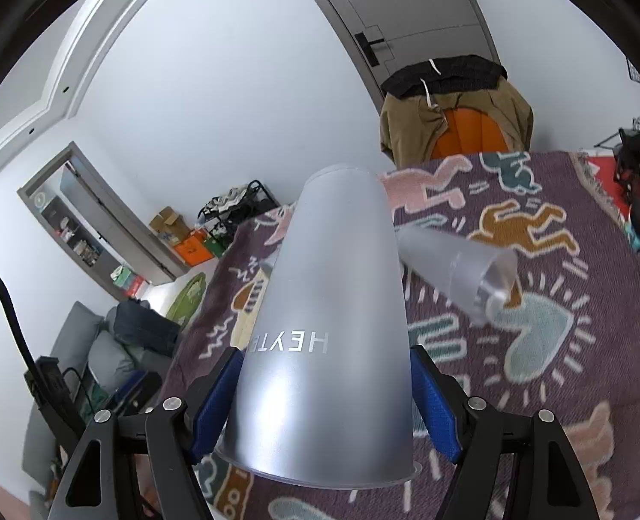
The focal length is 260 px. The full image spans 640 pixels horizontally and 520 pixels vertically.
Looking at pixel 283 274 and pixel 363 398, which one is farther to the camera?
pixel 283 274

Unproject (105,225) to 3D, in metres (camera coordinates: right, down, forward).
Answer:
(-2.452, -0.459, 2.279)

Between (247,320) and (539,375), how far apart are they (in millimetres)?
438

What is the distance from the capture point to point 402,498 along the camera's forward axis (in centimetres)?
16.0

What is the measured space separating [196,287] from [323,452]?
8.612ft

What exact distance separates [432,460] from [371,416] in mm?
193

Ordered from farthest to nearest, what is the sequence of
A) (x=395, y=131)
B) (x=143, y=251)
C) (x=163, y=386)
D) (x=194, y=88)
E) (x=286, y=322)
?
1. (x=143, y=251)
2. (x=194, y=88)
3. (x=395, y=131)
4. (x=163, y=386)
5. (x=286, y=322)

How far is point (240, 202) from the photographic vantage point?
1.894 metres

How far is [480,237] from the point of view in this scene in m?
0.327

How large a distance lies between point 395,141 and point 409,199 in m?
0.594

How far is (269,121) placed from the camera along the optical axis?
63.67 inches

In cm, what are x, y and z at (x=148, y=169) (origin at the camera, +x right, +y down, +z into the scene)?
(-160.3, -88.0, 200.5)

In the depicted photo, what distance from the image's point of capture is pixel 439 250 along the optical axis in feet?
0.876

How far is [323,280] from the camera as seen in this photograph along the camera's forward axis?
0.102 meters

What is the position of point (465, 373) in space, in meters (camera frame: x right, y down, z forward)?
(0.149, 0.112, 0.222)

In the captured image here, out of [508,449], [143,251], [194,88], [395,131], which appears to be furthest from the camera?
[143,251]

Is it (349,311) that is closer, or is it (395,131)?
(349,311)

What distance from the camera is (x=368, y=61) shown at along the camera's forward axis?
3.986 ft

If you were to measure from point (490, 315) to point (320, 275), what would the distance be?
0.240 m

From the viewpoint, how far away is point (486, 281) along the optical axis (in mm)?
252

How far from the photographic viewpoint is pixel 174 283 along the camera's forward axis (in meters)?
2.793

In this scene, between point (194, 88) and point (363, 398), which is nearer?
point (363, 398)

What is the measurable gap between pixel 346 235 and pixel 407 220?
34.3cm
